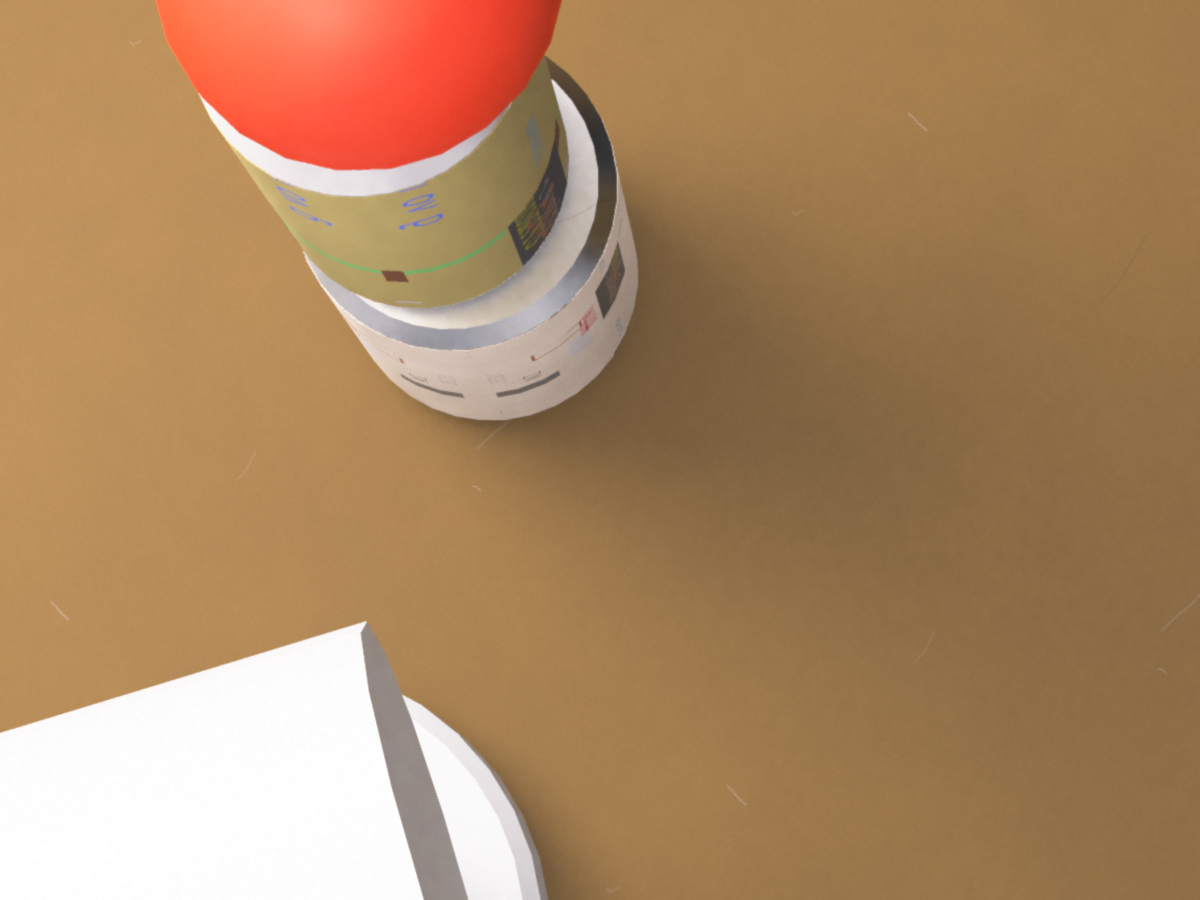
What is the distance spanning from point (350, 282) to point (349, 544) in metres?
0.137

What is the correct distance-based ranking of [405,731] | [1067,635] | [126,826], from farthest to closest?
1. [1067,635]
2. [405,731]
3. [126,826]

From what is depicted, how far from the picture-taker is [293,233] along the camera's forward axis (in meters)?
0.737

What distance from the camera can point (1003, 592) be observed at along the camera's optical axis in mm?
866

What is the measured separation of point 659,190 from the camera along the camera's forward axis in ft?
2.907

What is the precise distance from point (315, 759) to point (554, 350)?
0.165 metres

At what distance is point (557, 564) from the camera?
873mm

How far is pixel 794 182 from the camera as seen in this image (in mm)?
884

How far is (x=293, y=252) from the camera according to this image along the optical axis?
2.917 feet

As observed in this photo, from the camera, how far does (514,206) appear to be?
71.8 cm

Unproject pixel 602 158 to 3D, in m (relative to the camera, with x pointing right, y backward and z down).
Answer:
(0.001, -0.777, -0.066)

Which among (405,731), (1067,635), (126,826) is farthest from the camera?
(1067,635)

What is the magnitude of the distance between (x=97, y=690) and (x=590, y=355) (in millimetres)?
154

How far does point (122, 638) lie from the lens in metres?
0.877

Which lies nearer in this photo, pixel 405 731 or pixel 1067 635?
pixel 405 731

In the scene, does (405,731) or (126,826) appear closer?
(126,826)

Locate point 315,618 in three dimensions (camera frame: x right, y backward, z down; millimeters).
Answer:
(-72, -875, 43)

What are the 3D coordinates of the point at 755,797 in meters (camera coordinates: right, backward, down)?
(0.039, -0.862, 0.087)

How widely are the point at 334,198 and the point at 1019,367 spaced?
26.8cm

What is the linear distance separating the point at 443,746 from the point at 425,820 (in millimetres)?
115

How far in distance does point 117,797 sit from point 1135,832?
0.951 ft

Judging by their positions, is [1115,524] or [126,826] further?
[1115,524]

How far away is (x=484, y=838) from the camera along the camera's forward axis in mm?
829
